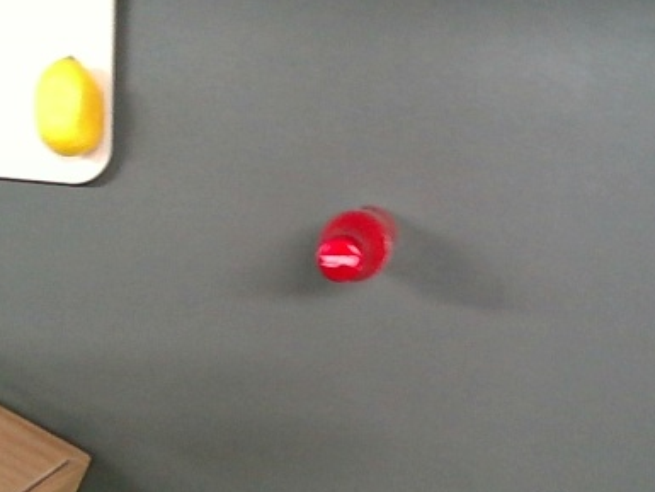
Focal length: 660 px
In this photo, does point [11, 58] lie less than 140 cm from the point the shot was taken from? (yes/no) Yes
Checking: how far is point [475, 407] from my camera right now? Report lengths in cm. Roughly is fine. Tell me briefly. Looking through the camera, point [475, 407] is about 59 cm away.
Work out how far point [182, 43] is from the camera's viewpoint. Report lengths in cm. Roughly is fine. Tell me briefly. In camera coordinates, point [182, 43] has a depth of 59 cm.
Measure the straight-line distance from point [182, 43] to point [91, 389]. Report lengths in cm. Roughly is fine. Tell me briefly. From point [182, 43] to point [91, 389] it is 33 cm.
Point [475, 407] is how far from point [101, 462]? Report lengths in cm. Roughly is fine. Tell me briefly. A straight line from point [101, 462] to point [475, 407] would be 37 cm long.
